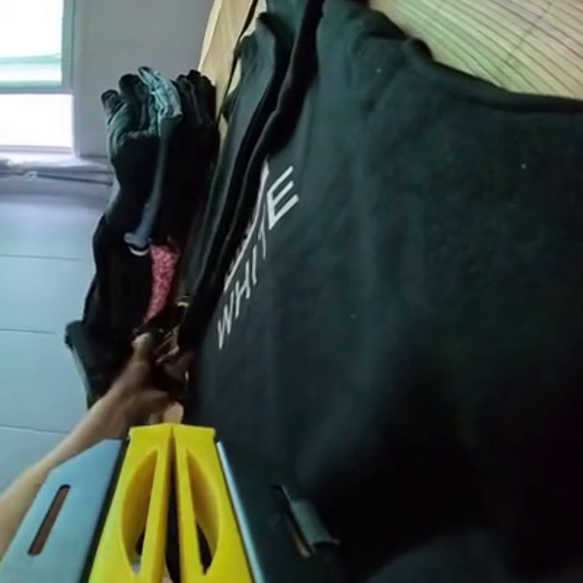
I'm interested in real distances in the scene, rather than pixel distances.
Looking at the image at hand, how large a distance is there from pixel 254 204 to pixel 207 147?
19.72 inches

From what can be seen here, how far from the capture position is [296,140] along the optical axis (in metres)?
0.418

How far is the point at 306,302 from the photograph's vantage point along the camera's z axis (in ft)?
1.013

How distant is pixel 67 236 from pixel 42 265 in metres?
0.353

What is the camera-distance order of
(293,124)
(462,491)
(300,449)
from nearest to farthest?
(462,491) → (300,449) → (293,124)

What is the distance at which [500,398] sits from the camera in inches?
5.09

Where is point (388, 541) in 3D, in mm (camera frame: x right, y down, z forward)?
(52, 110, 167)

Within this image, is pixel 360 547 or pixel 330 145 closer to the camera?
pixel 360 547

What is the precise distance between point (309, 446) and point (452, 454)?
11.8 centimetres

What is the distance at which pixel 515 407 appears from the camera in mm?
124

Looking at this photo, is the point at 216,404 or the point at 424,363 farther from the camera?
the point at 216,404

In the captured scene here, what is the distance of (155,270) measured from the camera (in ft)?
4.054

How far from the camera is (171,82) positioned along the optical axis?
3.484 feet

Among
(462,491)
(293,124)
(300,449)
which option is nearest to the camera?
(462,491)

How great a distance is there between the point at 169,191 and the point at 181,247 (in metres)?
0.212

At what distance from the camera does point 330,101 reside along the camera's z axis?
335 mm

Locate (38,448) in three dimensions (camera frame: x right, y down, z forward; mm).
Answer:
(-1470, 839, 1937)

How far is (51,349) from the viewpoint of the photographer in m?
2.409

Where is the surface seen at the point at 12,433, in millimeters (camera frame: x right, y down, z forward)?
(-1679, 762, 1965)

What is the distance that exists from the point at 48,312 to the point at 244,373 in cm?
269.5

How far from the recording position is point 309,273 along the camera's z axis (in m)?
0.314

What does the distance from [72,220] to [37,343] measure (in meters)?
1.216
